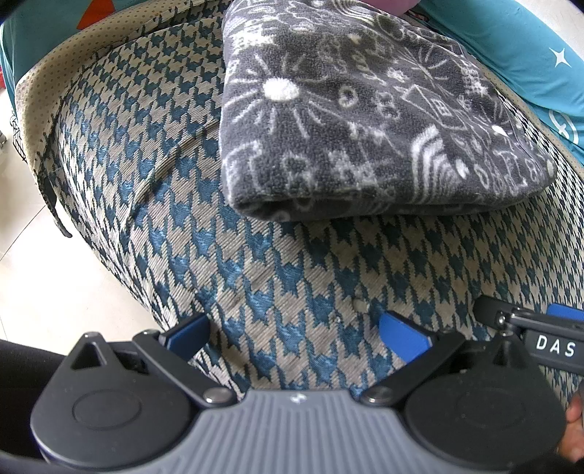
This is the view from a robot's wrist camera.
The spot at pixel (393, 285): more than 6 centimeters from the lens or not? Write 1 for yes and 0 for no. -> 1
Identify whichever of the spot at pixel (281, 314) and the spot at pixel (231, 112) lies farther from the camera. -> the spot at pixel (281, 314)
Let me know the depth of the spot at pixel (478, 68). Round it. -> ~16 centimeters
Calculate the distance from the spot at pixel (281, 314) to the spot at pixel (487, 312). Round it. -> ~13 centimeters
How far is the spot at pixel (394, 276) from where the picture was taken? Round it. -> ~15 centimeters
